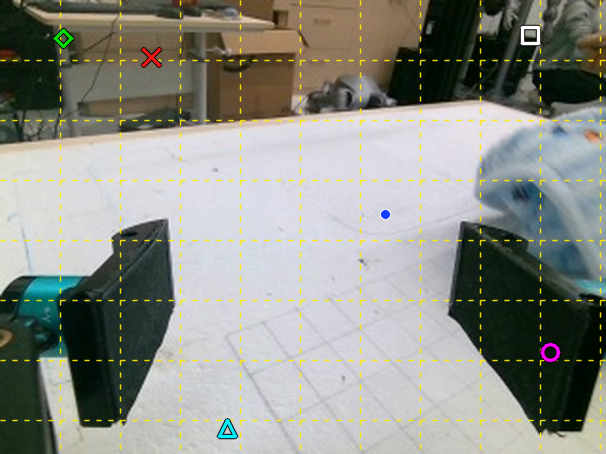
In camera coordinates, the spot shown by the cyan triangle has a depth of 148 millimetres.
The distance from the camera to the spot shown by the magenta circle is 75 millimetres.
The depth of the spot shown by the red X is 1908 millimetres.
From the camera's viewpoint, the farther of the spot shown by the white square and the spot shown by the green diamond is the spot shown by the white square.
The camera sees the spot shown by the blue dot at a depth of 305 millimetres.
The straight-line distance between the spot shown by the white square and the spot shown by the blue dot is 3752 millimetres.
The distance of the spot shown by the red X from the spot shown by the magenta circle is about 2157 millimetres.
